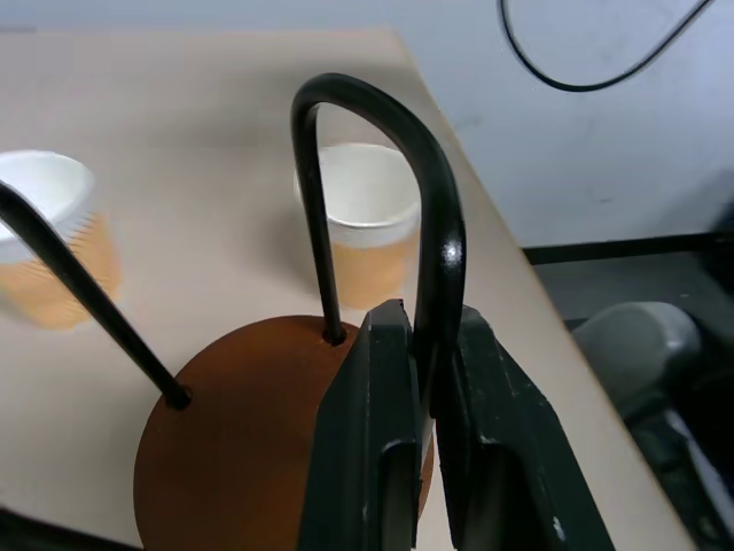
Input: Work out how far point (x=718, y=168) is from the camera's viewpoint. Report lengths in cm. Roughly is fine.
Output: 109cm
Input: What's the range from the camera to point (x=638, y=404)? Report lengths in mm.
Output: 431mm
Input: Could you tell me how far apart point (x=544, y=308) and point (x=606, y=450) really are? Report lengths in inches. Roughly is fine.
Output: 4in
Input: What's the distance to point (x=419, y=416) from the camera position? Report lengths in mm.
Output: 64mm
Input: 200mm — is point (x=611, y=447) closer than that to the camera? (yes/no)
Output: no
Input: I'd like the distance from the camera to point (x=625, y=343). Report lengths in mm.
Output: 424mm
